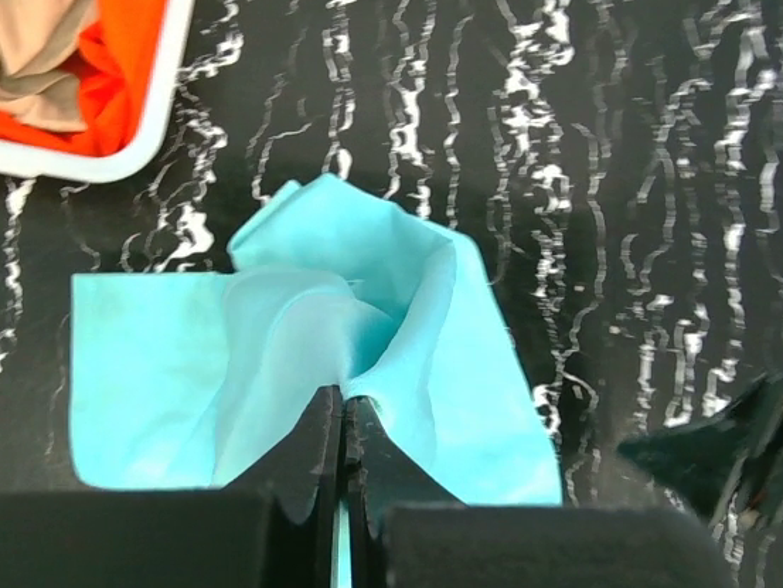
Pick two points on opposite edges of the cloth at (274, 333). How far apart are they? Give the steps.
Real size: about 33.8 cm
Edges: (72, 325), (511, 344)
Size in pixels = sqrt((511 - 72)^2 + (344 - 325)^2) = 439 px
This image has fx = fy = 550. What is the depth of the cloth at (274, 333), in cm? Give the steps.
Depth = focal length * real size / size in pixels = 550 * 33.8 / 439 = 42.3 cm
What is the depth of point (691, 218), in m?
0.50
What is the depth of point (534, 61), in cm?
48.0
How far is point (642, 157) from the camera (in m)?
0.49
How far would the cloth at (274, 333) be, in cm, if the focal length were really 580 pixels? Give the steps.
Depth = focal length * real size / size in pixels = 580 * 33.8 / 439 = 44.7 cm
